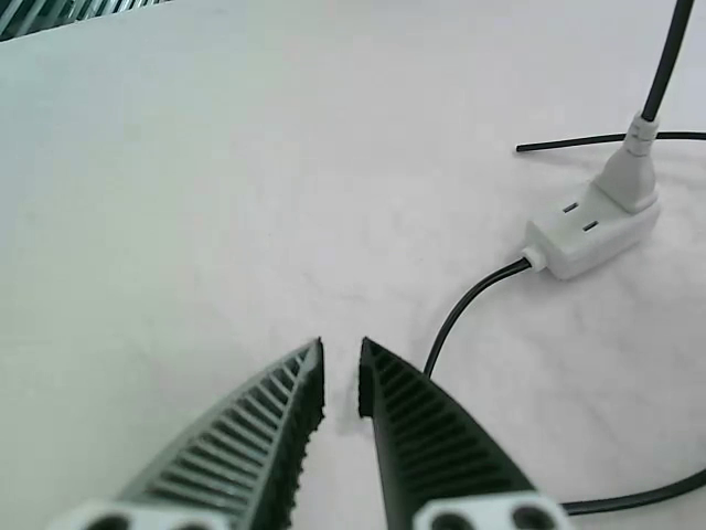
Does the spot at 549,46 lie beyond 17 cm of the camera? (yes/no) Yes
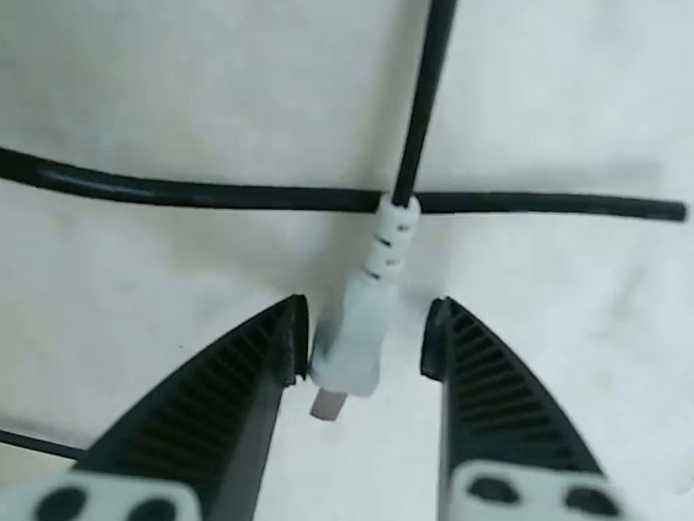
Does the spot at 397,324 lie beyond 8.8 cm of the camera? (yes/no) Yes
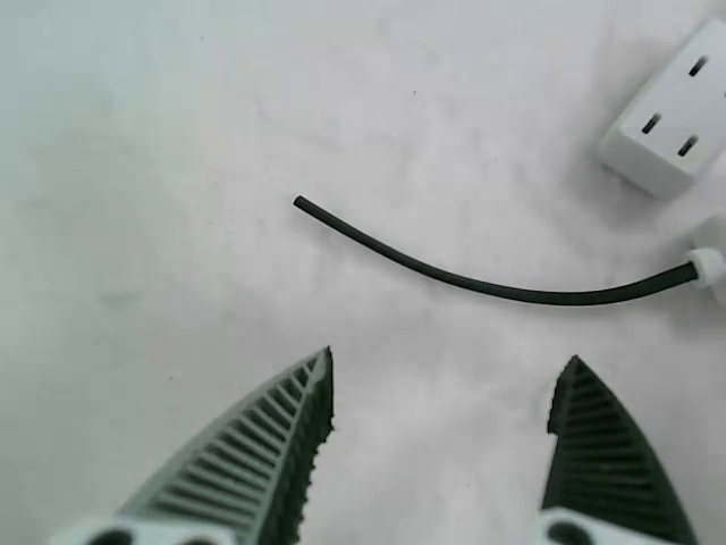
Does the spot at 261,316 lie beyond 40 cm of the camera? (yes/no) No
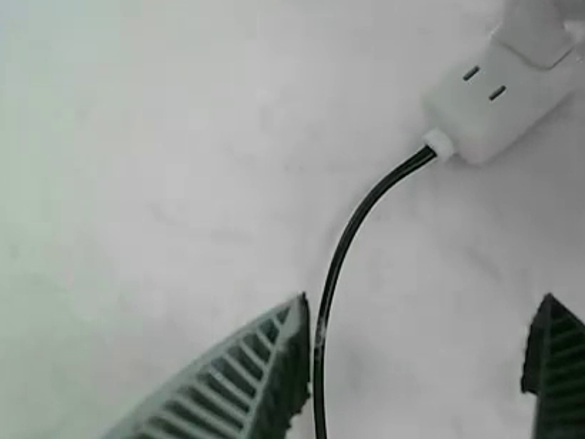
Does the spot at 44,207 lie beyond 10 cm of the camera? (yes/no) Yes
